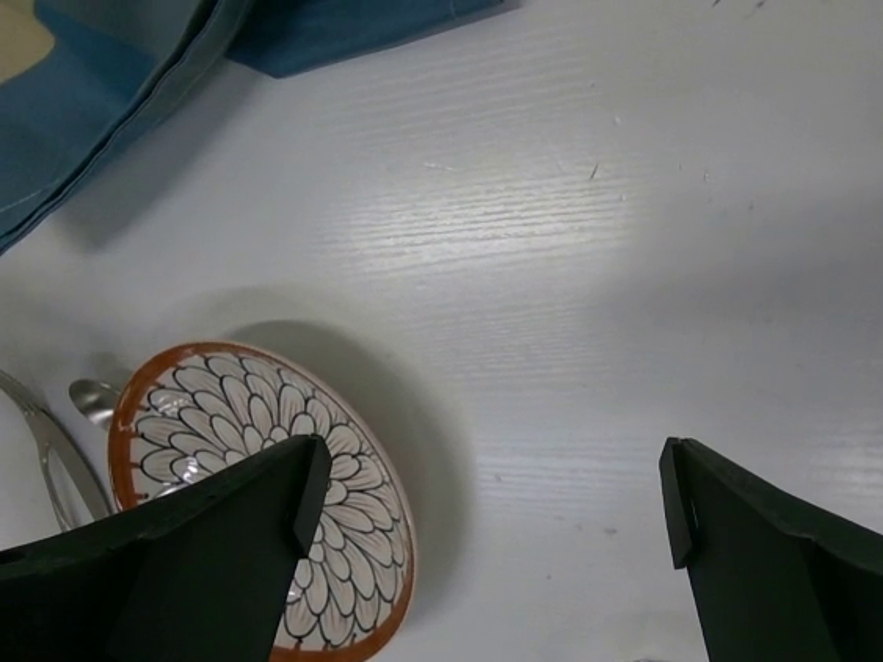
Q: I'd like the distance from the camera to the plate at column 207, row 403. Use centimeters.
A: 36.0
Q: Tell the distance of the fingers tips to the spoon. Use centimeters.
A: 34.4
Q: Do we move right or left to line up with the plate?
A: left
